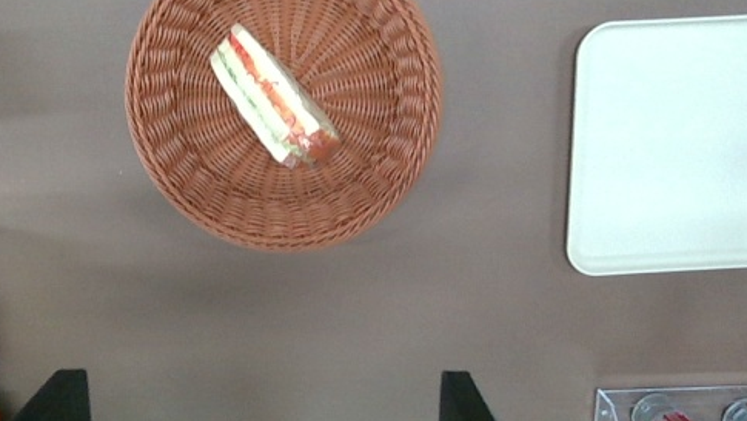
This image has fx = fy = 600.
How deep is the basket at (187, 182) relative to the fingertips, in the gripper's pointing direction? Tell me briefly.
Roughly 434 millimetres.

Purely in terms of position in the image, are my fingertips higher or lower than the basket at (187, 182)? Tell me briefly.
The fingertips are lower in the image.

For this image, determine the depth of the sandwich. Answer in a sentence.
The sandwich sits about 506 millimetres away.

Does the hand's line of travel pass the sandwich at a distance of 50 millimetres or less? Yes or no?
No.

